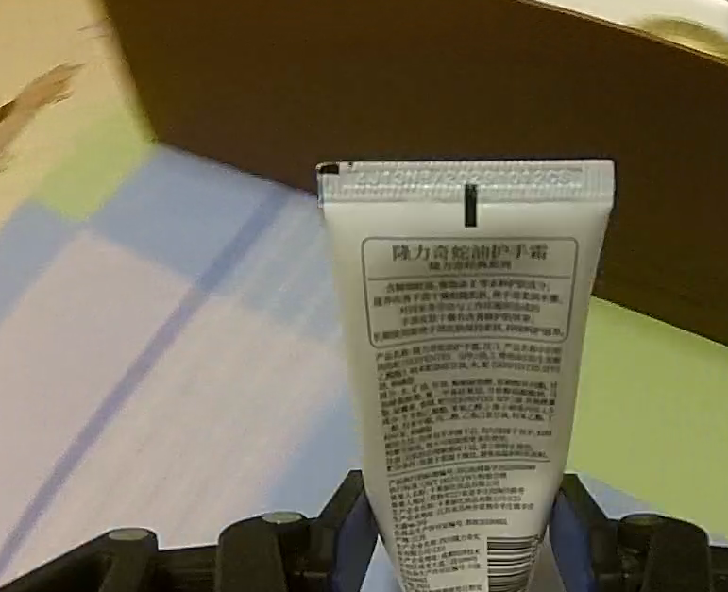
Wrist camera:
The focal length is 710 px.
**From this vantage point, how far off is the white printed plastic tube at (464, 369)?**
Close to 4.2 in.

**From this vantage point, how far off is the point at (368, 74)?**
Close to 8.8 in.

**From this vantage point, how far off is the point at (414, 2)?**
Close to 7.5 in.

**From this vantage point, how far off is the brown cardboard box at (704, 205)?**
Close to 7.6 in.

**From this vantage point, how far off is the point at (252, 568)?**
Close to 3.4 in.

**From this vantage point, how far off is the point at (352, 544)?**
Close to 4.6 in.

